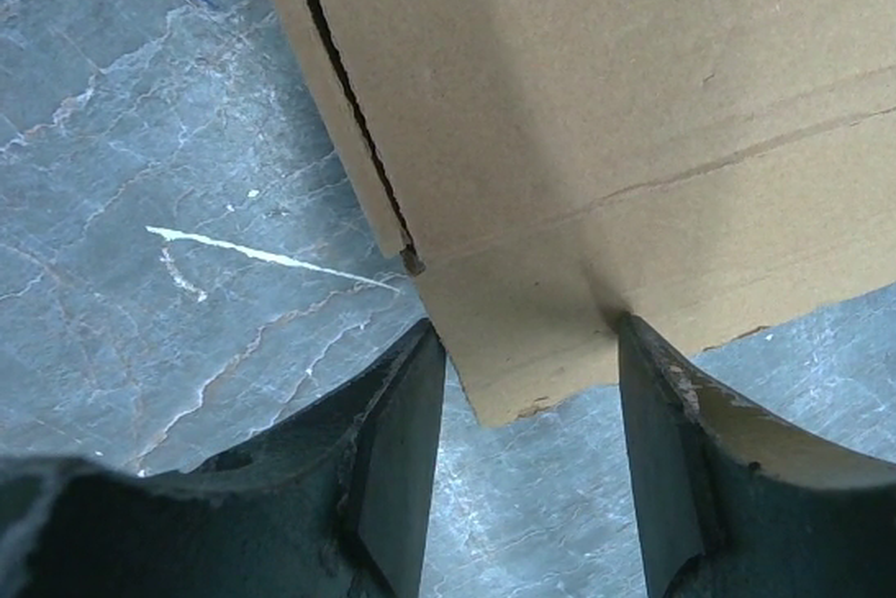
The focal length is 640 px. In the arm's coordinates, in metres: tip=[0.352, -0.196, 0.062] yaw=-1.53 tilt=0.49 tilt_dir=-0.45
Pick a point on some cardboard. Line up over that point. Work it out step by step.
Cardboard: pixel (714, 95)
Going straight down, the gripper lands at: (523, 328)
Error right in the picture ≈ 0.031 m
Error up in the picture ≈ 0.056 m
Picture right, in the arm's axes = (cos(yaw), sin(yaw)) = (cos(-1.53), sin(-1.53)) = (0.041, -0.999)
Picture up, in the arm's axes = (-sin(yaw), cos(yaw)) = (0.999, 0.041)
Move = error right * picture right + error up * picture up = 0.031 * (0.041, -0.999) + 0.056 * (0.999, 0.041) = (0.057, -0.029) m
Target = tip + move = (0.352, -0.196) + (0.057, -0.029) = (0.409, -0.225) m
Distance to move = sqrt(0.057^2 + (-0.029)^2) = 0.064 m
Lined up already (within 0.02 m)? 0.064 >= 0.02, so no
